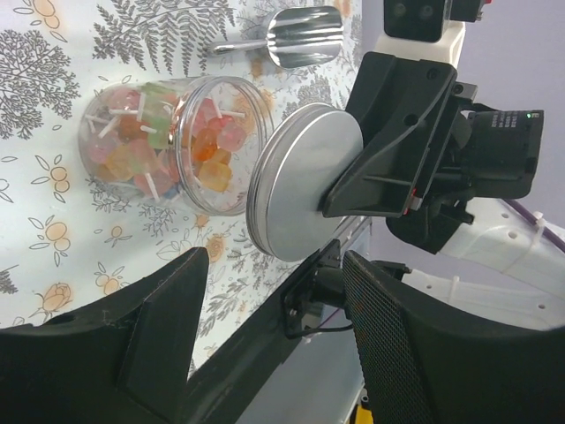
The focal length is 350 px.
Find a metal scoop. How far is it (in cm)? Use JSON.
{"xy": [303, 35], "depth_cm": 36.5}
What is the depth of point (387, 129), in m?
0.21
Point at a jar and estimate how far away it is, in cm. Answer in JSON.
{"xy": [173, 143], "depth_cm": 19.3}
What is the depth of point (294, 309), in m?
0.51
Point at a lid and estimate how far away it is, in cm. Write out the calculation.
Location: (312, 147)
Edge pixels: (278, 258), (324, 105)
Span in the image = √((324 − 278)² + (258 − 105)²) = 160 px
Physical span ≈ 7.9 cm
Distance = focal length × physical span / span in the image = 350 × 7.9 / 160 = 17.3 cm
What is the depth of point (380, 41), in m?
0.25
